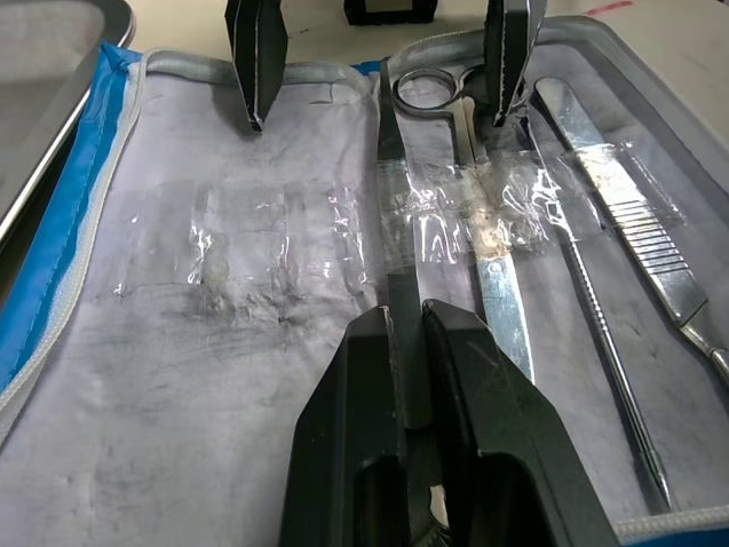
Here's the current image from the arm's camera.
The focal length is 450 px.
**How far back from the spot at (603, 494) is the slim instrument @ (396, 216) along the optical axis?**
Close to 0.039 m.

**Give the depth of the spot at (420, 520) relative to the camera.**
I'd estimate 0.074 m.

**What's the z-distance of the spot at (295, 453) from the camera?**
Maybe 0.062 m.

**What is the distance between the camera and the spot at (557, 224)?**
Roughly 0.113 m.

